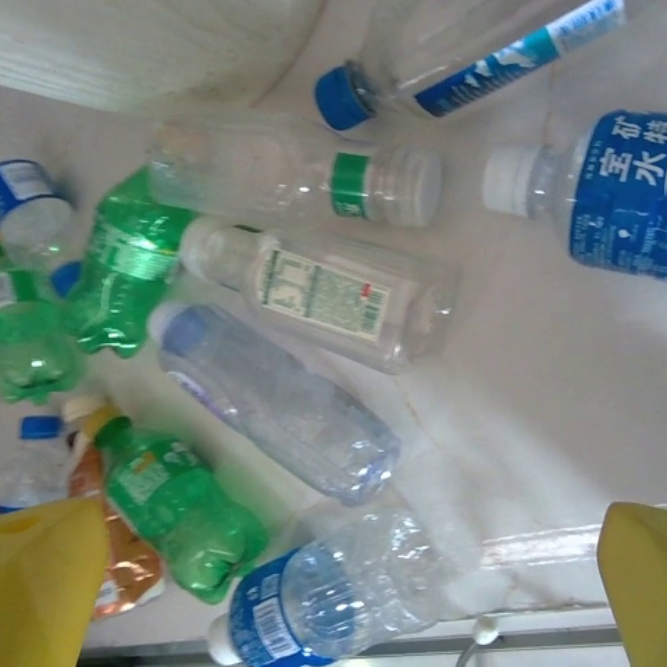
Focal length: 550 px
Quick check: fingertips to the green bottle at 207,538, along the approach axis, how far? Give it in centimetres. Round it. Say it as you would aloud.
eighteen centimetres
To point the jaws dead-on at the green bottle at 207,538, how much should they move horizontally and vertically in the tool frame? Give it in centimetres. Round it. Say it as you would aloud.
left: nine centimetres / down: twenty centimetres
